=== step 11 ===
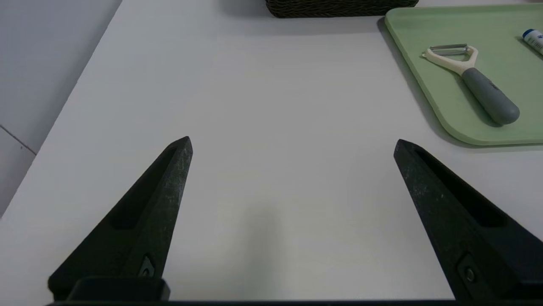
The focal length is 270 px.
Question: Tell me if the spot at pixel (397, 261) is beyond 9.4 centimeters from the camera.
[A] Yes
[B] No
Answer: [A] Yes

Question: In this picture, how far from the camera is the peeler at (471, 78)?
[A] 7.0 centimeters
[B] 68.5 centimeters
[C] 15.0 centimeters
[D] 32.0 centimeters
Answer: [D] 32.0 centimeters

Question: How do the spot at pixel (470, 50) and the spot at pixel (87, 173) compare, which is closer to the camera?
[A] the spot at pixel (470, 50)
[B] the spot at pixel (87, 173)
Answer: [B] the spot at pixel (87, 173)

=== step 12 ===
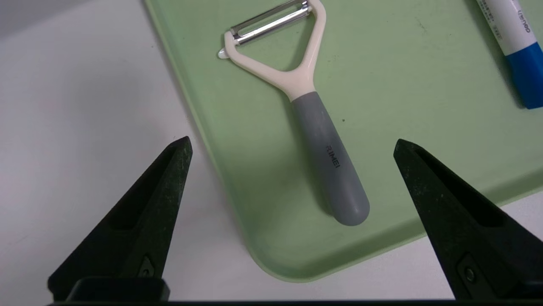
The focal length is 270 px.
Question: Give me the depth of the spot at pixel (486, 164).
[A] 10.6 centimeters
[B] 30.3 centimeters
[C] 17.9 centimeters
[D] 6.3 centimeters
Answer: [C] 17.9 centimeters

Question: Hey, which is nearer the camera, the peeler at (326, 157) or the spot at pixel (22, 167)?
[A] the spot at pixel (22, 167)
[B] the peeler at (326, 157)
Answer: [B] the peeler at (326, 157)

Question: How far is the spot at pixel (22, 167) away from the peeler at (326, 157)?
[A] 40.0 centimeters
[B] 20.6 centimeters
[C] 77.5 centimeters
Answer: [B] 20.6 centimeters

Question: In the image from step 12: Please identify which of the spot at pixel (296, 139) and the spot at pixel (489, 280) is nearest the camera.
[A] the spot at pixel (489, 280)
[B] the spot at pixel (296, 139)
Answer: [A] the spot at pixel (489, 280)

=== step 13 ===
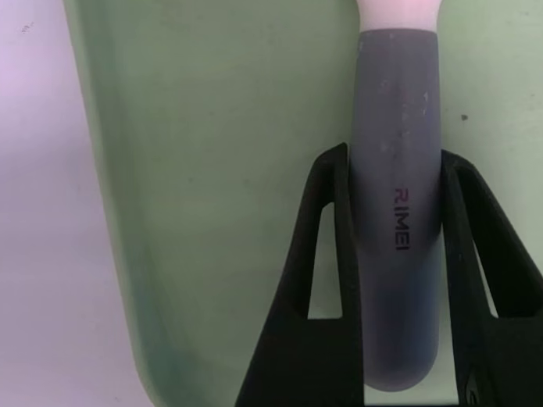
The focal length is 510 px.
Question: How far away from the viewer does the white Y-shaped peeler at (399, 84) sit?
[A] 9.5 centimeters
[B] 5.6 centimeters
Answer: [A] 9.5 centimeters

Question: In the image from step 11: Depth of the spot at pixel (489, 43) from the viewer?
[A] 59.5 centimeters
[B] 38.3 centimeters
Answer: [B] 38.3 centimeters

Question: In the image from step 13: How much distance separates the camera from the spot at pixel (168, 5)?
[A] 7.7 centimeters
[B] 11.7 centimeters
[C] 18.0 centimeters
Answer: [B] 11.7 centimeters

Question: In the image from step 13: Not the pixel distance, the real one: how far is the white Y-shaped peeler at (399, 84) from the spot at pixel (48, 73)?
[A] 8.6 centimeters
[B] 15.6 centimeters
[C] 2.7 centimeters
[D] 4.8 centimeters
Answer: [A] 8.6 centimeters

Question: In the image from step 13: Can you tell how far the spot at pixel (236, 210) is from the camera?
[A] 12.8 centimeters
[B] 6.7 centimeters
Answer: [A] 12.8 centimeters

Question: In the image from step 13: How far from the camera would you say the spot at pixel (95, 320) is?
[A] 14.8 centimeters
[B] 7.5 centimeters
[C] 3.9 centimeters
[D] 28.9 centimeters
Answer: [A] 14.8 centimeters

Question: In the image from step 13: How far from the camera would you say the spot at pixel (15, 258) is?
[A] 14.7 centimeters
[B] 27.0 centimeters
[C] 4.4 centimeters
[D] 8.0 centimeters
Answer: [A] 14.7 centimeters

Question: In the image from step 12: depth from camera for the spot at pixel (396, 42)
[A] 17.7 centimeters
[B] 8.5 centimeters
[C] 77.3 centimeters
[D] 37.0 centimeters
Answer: [A] 17.7 centimeters

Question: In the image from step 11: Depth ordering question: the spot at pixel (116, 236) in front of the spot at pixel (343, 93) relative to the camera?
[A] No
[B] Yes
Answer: [B] Yes

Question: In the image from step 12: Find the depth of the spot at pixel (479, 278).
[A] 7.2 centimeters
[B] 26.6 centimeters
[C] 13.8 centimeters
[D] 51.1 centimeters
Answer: [A] 7.2 centimeters

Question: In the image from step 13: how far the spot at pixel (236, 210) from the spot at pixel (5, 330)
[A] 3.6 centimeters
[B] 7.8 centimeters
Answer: [B] 7.8 centimeters

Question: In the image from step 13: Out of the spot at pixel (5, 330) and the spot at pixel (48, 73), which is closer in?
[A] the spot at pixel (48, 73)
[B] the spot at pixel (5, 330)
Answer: [A] the spot at pixel (48, 73)

